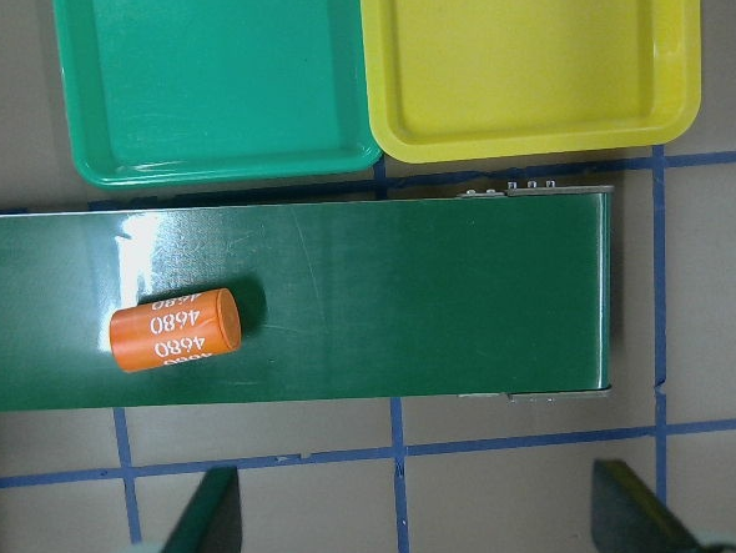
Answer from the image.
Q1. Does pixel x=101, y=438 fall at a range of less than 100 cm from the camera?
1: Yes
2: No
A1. 1: Yes

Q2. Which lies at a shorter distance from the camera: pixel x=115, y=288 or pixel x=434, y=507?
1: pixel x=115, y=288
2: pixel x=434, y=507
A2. 1: pixel x=115, y=288

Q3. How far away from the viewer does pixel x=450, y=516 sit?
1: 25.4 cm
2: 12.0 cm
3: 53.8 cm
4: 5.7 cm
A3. 3: 53.8 cm

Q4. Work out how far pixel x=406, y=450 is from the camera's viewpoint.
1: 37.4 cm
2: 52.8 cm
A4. 2: 52.8 cm

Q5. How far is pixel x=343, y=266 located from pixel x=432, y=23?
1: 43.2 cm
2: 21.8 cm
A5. 2: 21.8 cm

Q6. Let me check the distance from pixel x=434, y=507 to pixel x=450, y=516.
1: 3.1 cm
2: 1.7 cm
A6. 2: 1.7 cm

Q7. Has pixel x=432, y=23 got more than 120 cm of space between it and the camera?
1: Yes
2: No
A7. 2: No

